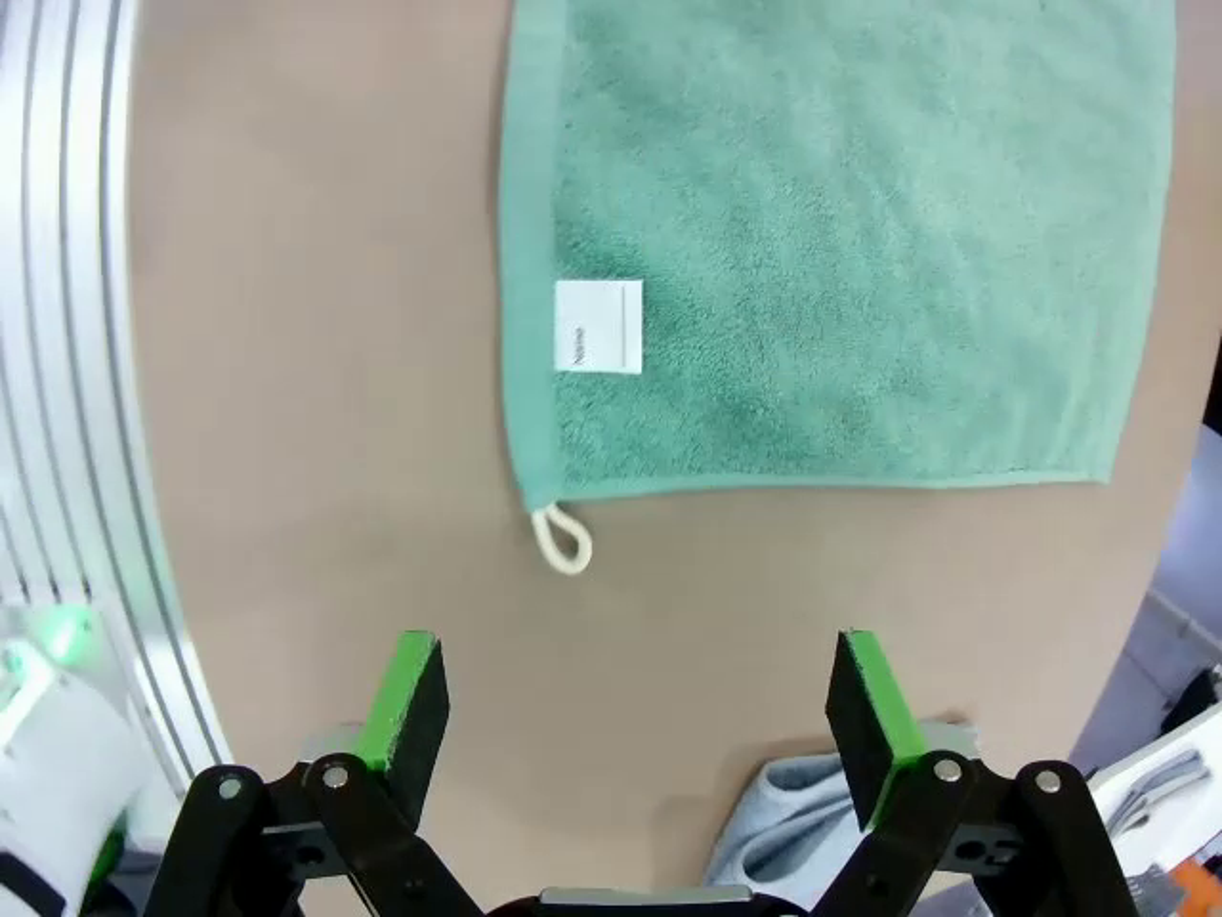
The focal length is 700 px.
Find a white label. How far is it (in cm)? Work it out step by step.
Pixel: (596, 325)
Edges: (598, 281), (598, 371)
Apparent size = 371 − 281 = 90 px
Actual size ≈ 3.1 cm
Depth = focal length × actual size / apparent size = 700 × 3.1 / 90 = 24.1 cm
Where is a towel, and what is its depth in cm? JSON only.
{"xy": [858, 249], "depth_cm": 25.2}
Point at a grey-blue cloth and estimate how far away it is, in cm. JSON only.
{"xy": [802, 818], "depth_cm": 36.3}
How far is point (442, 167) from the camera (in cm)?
21.0
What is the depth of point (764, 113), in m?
0.224
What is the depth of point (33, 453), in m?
0.322
